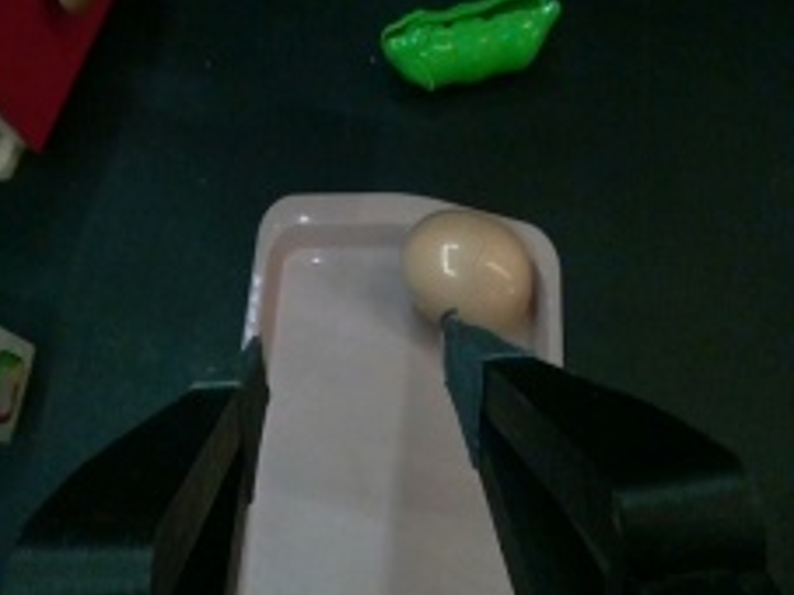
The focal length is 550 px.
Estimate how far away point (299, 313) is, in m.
0.276
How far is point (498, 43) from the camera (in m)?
0.289
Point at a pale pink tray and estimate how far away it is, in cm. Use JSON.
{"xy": [355, 519], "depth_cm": 25.0}
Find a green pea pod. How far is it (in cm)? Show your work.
Location: (473, 36)
Edges: (391, 61), (557, 17)
Span in pixels = √((557 − 391)² + (61 − 17)²) = 172 px
Physical span ≈ 8.9 cm
Depth = focal length × physical span ÷ span in pixels = 550 × 8.9 ÷ 172 = 28.5 cm
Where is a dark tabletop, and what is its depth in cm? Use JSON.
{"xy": [669, 134], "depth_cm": 29.7}
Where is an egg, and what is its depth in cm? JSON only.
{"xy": [466, 267], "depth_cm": 24.2}
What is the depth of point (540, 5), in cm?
28.7
